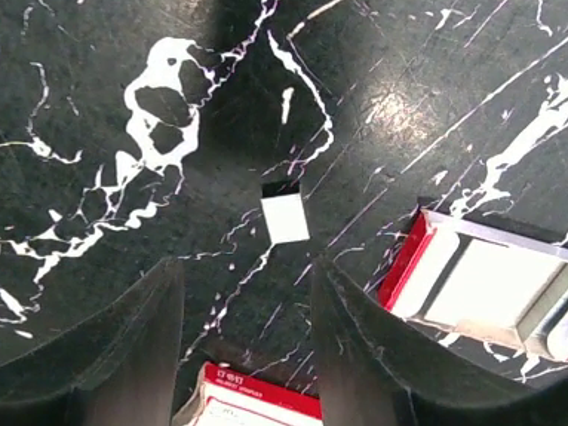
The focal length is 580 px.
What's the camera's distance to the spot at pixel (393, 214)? 18.6 cm
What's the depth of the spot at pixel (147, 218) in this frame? 19.1 cm
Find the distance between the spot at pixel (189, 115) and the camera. 16.9 cm
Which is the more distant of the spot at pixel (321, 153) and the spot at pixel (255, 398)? the spot at pixel (255, 398)
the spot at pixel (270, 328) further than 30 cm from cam no
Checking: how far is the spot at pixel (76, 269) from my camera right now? 20.4 cm
